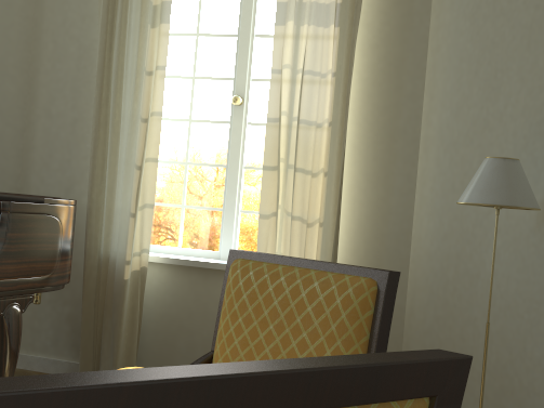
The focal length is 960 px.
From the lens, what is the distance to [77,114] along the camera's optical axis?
6.36m

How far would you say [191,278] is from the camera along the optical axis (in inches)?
239

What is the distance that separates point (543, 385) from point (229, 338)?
7.46 feet

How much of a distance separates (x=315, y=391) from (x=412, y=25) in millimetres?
5036

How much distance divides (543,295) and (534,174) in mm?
597

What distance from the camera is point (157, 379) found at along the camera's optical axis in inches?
29.1

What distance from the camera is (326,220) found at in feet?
18.5

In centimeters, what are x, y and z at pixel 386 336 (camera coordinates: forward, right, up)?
(256, 30, -35)

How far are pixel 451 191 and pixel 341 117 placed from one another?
797 millimetres

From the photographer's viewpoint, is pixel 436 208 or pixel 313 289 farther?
pixel 436 208

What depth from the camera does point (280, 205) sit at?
19.1ft

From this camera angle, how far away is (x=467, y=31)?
210 inches

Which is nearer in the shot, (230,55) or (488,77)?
(488,77)

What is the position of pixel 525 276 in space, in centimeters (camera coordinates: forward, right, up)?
(479, 124, -36)

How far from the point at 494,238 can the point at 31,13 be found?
11.9ft

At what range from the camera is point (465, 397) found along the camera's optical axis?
16.8 feet

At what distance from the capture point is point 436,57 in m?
5.58

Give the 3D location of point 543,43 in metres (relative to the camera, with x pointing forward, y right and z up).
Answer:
(4.81, 1.34, 0.79)

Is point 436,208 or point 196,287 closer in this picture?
point 436,208

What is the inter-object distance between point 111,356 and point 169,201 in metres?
1.14

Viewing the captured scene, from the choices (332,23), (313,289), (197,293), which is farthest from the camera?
(197,293)

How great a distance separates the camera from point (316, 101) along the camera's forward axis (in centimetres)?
566

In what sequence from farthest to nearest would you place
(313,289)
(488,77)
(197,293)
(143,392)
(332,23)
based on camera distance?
(197,293), (332,23), (488,77), (313,289), (143,392)
